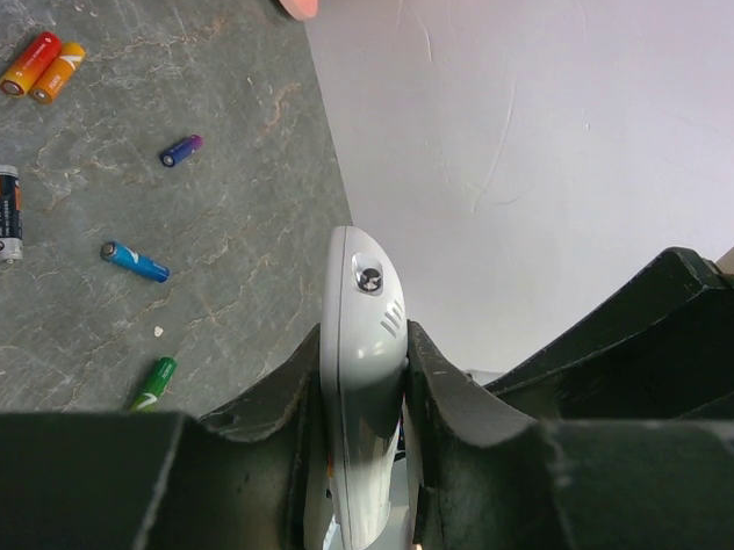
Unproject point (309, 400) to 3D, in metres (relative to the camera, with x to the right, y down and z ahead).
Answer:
(-0.011, 0.025, 0.090)

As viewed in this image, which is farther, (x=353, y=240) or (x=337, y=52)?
(x=337, y=52)

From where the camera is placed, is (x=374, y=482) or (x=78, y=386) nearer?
(x=374, y=482)

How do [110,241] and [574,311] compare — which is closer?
[110,241]

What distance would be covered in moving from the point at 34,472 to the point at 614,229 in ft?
2.526

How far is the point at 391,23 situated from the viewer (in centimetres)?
65.4

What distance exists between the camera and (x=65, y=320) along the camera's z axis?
223mm

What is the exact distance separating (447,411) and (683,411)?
0.127m

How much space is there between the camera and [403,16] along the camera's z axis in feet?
2.128

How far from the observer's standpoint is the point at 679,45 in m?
0.588

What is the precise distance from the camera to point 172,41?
0.343 m

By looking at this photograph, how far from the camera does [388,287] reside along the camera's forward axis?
0.104 metres

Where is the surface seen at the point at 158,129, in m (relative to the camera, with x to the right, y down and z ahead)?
(-0.142, -0.100, 0.312)

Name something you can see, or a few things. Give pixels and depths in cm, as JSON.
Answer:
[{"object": "remote control", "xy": [364, 380], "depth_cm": 9.5}]

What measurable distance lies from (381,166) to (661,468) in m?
0.710

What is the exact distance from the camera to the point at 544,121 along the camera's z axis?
65.5 cm

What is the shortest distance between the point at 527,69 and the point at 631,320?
1.912 ft

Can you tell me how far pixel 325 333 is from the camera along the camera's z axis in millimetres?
94
